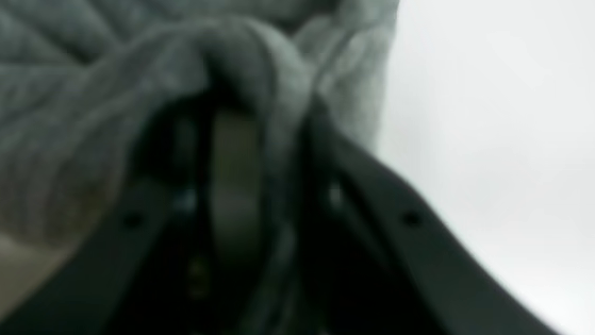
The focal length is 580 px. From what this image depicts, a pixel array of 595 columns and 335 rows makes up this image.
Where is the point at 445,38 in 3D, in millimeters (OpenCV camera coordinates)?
(52, -46, 209)

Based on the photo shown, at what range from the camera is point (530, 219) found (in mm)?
210

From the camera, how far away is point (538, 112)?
213 mm

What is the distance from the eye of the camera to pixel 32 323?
0.210 feet

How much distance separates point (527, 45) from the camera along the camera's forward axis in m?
0.213

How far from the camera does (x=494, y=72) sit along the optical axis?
211 mm

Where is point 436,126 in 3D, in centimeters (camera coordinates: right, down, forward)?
(4.8, -1.4, 20.6)

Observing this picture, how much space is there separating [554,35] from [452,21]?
0.039 m

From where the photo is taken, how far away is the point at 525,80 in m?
0.212

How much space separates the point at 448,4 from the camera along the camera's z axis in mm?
209

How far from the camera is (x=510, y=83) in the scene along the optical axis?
211 mm

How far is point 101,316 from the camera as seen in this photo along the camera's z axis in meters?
0.065

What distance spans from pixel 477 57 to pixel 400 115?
0.036m

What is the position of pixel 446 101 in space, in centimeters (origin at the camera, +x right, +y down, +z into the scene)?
(5.2, -2.3, 20.7)
